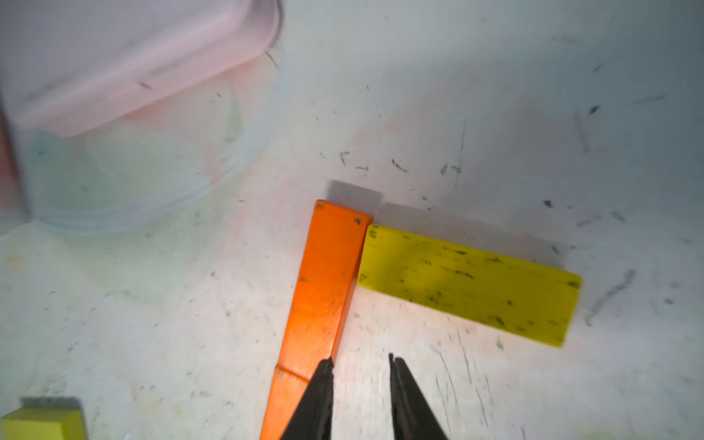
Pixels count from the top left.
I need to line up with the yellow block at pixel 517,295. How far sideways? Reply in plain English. The side-to-side move that centers the gripper on the yellow block at pixel 517,295 is 6.7 cm to the right.
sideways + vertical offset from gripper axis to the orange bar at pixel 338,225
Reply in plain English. The sideways and vertical offset from the gripper's axis to the orange bar at pixel 338,225 is 0.9 cm to the left and 3.4 cm up.
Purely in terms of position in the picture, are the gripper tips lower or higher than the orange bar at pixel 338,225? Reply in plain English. In the picture, the gripper tips appear lower than the orange bar at pixel 338,225.
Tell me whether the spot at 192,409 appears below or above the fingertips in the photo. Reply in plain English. The spot at 192,409 appears below the fingertips in the photo.
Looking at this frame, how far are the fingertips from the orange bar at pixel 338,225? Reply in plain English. The orange bar at pixel 338,225 sits 6.0 cm from the gripper's fingertips.
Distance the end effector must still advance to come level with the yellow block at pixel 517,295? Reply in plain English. Along where the gripper points, the separation between its tips and the yellow block at pixel 517,295 is 1.9 cm.
